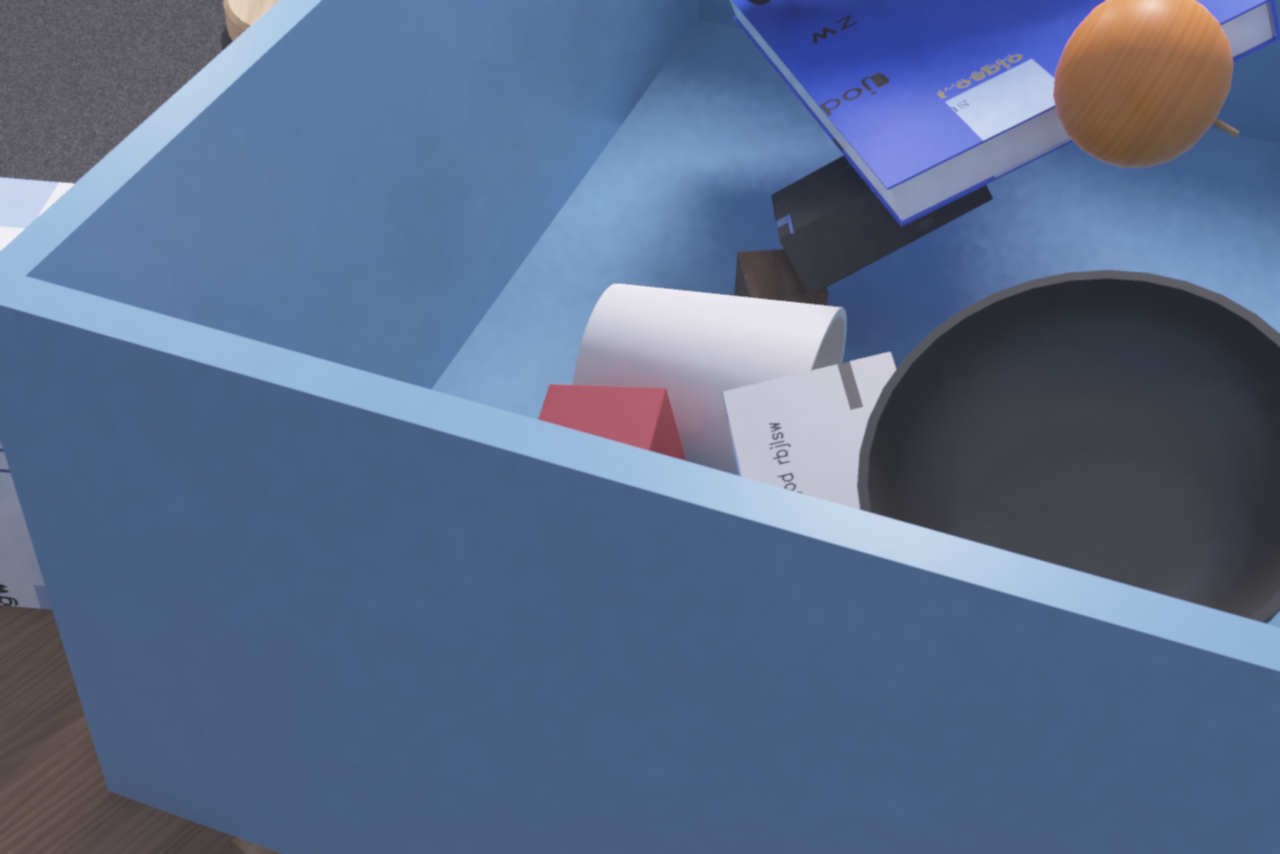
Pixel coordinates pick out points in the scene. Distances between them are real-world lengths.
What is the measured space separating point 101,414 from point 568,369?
1.072 ft

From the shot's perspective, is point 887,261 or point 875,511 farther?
point 887,261

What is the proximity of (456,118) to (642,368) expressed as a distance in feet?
0.43

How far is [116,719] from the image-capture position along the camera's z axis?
21.92 inches

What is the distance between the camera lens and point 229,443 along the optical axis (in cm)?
44.2

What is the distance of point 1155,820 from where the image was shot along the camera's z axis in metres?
0.41

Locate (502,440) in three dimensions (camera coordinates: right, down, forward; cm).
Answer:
(-3.3, 0.3, 40.7)

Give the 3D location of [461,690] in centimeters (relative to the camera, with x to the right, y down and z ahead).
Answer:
(-5.0, 7.4, 47.5)

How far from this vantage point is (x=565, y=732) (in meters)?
0.47

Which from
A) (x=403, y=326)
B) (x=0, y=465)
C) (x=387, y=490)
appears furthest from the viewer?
(x=403, y=326)

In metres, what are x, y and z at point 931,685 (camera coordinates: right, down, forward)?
(0.069, 0.062, 0.404)

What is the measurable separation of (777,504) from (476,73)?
363 mm

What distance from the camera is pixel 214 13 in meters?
2.86

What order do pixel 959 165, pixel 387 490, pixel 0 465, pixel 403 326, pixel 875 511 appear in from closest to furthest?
pixel 387 490 < pixel 875 511 < pixel 0 465 < pixel 959 165 < pixel 403 326

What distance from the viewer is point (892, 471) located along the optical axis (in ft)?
1.61

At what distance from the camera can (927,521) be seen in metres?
0.49

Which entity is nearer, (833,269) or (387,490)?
(387,490)

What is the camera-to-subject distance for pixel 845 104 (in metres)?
0.71

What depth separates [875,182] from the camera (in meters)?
0.68

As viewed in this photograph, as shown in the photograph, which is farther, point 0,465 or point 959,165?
point 959,165

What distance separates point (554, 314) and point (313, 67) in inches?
9.48

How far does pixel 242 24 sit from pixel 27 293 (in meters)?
0.30

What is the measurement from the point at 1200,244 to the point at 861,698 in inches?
20.03
